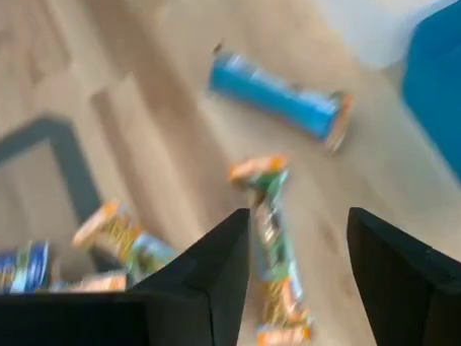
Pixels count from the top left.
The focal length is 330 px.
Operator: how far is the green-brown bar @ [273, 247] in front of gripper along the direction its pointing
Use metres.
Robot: Around 0.094 m forward.
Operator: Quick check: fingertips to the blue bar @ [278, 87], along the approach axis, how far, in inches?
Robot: 6.1 in.
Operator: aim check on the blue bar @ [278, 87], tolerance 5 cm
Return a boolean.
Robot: true
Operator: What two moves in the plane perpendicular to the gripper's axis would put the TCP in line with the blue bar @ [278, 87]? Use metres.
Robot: Go 0.004 m left and 0.022 m up.
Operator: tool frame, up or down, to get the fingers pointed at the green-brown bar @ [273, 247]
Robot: Shift down.
